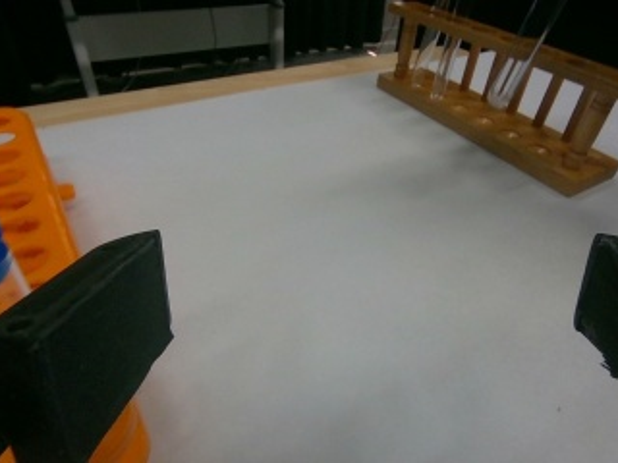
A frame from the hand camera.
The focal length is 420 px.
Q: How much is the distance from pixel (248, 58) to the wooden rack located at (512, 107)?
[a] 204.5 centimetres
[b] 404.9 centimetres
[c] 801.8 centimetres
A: [a]
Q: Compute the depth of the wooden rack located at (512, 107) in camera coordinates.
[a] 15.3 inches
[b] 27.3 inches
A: [a]
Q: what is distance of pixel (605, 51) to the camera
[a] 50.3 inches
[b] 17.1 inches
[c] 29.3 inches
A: [c]
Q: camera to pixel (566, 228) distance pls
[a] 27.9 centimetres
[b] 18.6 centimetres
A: [a]
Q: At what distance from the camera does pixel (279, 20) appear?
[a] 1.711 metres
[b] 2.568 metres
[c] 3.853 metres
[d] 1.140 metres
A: [a]
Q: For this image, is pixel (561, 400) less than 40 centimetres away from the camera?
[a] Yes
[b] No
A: [a]
